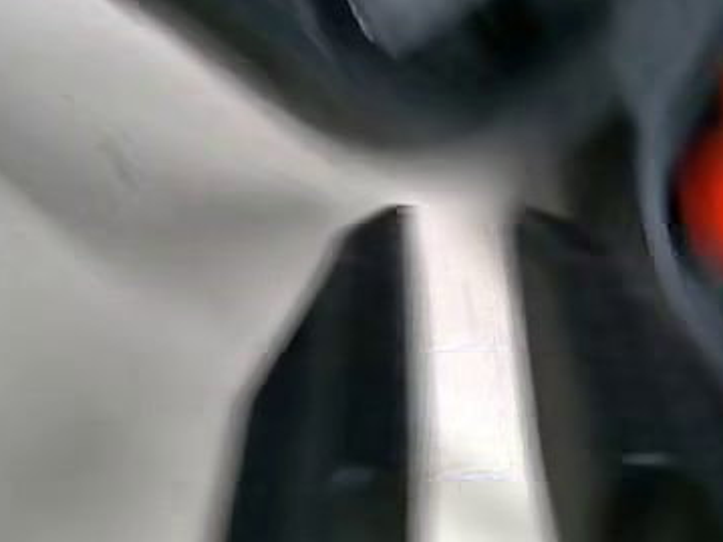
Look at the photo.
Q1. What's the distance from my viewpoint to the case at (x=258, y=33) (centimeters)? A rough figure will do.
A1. 11 cm

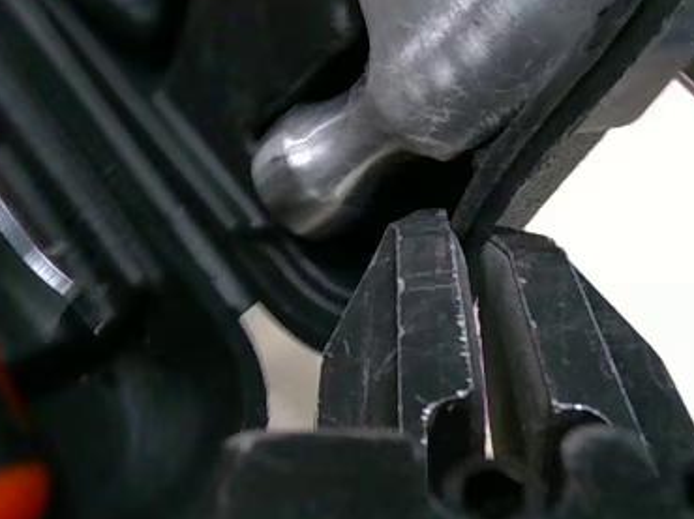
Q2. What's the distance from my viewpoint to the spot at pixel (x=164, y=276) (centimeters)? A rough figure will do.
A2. 15 cm

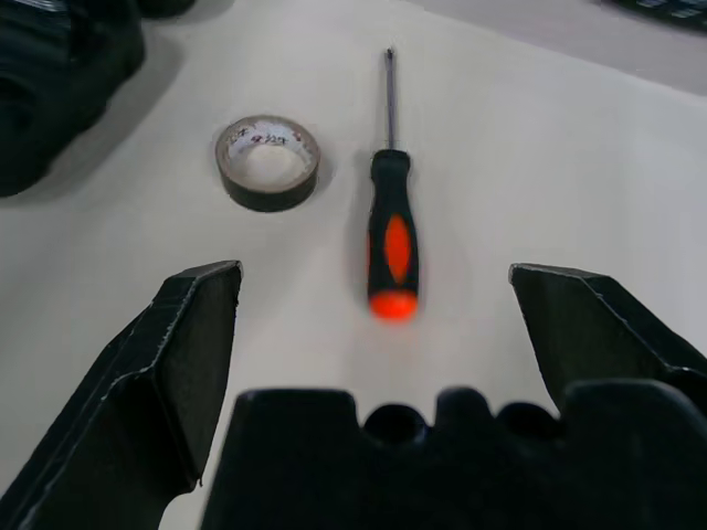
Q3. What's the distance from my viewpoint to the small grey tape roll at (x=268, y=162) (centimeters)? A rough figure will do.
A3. 24 cm

